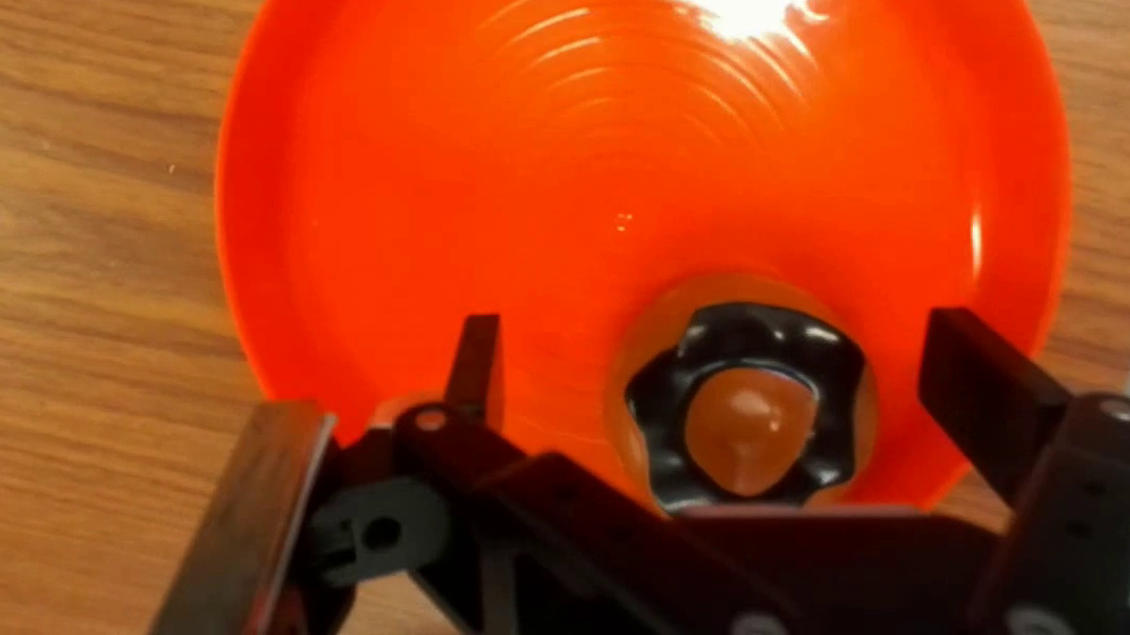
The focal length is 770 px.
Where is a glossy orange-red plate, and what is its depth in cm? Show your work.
Location: (607, 85)
Endpoints: (220, 149), (1068, 200)
Span in the image = sqrt((1068 - 220)**2 + (200 - 149)**2) = 850 px
True span ~ 18.9 cm
Depth = focal length * true span / span in the image = 770 * 18.9 / 850 = 17.1 cm
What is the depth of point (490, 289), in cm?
19.2
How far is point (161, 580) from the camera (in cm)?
21.2
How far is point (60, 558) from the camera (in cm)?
21.3
